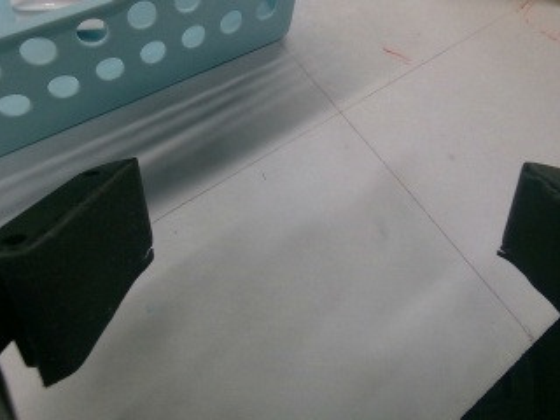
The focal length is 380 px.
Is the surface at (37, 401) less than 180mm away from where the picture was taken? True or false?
true
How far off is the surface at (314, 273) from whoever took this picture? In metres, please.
0.129m
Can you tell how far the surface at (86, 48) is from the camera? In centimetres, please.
11.4cm
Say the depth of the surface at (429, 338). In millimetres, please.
123mm
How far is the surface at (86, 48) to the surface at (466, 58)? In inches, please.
6.1in
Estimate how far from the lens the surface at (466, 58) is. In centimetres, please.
17.0cm
